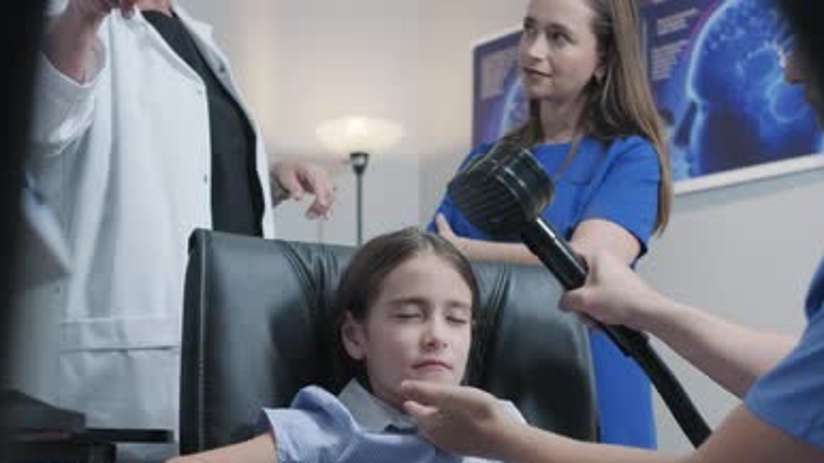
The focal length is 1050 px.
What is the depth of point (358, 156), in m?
2.990
